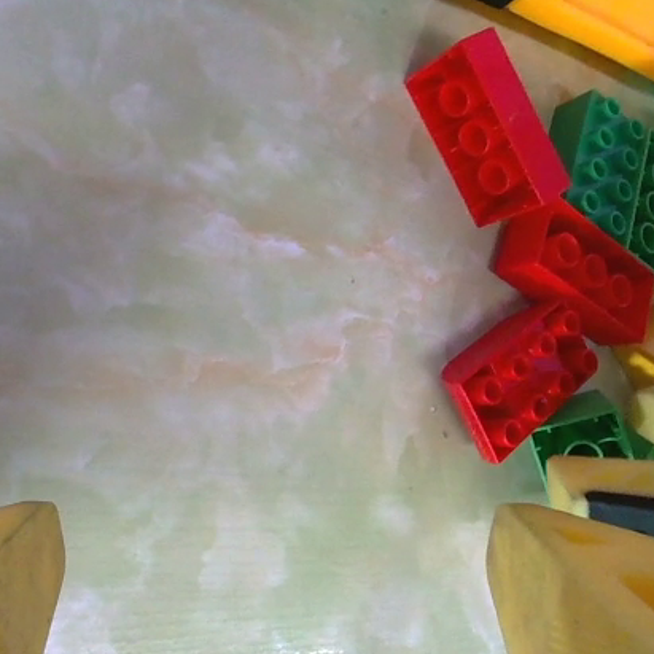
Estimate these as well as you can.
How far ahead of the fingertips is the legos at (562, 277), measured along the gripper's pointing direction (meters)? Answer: 0.143
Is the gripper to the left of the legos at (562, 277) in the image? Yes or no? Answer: yes
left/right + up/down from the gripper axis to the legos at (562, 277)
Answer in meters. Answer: right by 0.108 and down by 0.035
